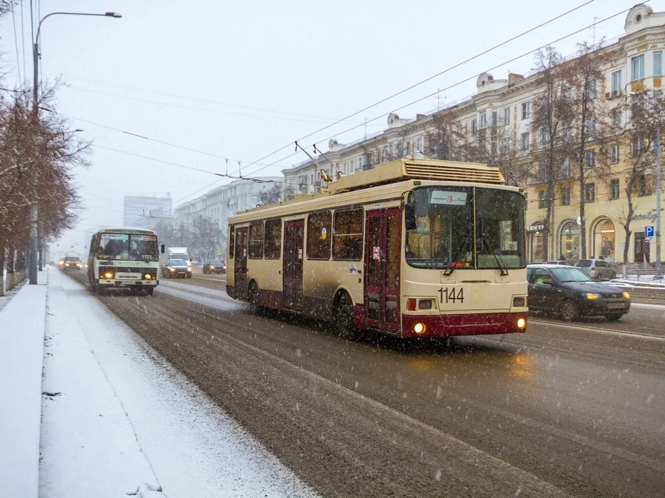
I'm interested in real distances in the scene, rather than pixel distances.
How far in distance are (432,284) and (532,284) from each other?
8.53 metres

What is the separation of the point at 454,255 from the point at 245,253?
912cm

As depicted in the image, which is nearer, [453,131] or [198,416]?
[198,416]

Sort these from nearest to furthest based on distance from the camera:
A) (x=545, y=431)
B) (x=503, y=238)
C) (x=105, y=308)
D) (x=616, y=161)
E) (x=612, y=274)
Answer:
(x=545, y=431), (x=503, y=238), (x=105, y=308), (x=612, y=274), (x=616, y=161)

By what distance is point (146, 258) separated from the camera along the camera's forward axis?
24306mm

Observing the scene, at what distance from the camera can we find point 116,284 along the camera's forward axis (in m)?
23.7

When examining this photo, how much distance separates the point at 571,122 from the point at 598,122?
175 cm

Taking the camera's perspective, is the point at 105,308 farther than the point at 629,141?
No

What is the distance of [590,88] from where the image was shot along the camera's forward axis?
1574 inches

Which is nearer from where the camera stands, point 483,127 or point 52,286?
point 52,286

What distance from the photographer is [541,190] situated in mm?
52312

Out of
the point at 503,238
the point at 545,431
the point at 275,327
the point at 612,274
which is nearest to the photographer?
the point at 545,431

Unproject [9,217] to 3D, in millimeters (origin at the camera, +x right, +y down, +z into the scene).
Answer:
(-8752, -852, 16833)

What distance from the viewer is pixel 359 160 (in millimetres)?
77760

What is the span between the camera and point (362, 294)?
1081 centimetres

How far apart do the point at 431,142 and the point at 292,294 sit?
33.4 meters

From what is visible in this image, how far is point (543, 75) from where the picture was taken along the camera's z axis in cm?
3942

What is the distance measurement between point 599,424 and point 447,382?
2.16m

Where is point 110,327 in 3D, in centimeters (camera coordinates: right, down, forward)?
(-478, 168, 1333)

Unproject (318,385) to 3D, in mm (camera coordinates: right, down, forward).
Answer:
(-164, 1632, 7380)

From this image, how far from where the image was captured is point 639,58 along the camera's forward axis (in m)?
44.8

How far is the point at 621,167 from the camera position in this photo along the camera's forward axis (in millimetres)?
47222

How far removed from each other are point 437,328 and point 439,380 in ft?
5.96
